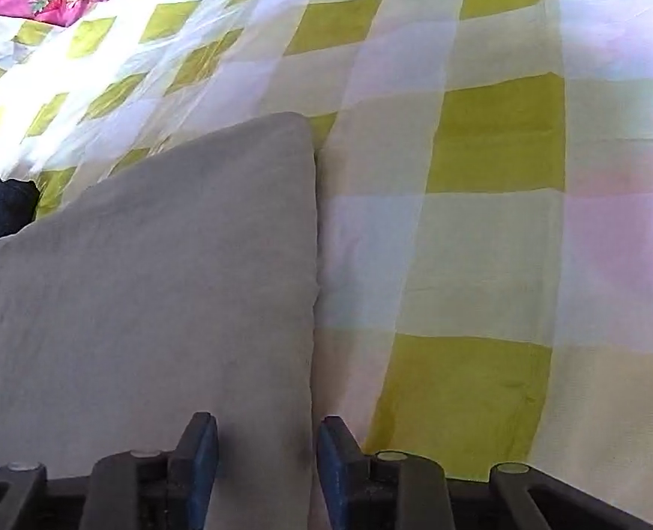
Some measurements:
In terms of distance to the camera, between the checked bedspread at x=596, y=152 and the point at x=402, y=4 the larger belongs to the point at x=402, y=4.
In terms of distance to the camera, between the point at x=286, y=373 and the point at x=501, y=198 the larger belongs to the point at x=501, y=198.
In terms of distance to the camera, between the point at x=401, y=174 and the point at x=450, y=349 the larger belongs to the point at x=401, y=174.
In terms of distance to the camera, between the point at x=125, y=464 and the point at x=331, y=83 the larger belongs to the point at x=331, y=83.
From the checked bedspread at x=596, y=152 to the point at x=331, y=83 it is fourteen centimetres.
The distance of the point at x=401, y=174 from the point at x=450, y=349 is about eight centimetres.
